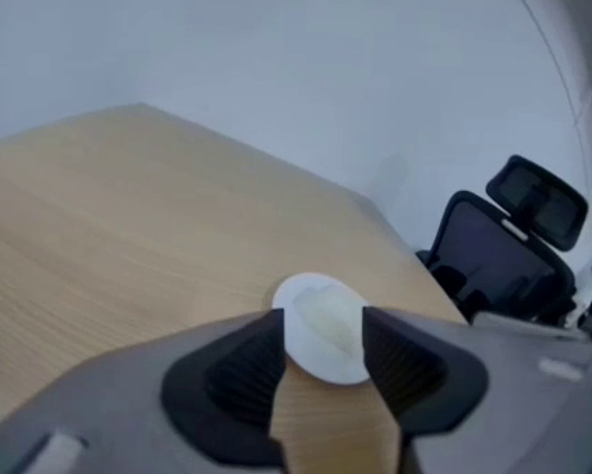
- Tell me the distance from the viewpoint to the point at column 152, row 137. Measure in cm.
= 41.4
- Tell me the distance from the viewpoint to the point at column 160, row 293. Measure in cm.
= 19.2
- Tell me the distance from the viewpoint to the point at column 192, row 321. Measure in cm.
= 18.9
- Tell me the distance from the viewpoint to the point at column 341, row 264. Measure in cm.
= 38.5
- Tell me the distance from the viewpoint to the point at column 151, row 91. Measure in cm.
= 54.4
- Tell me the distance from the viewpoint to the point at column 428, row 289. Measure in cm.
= 45.7
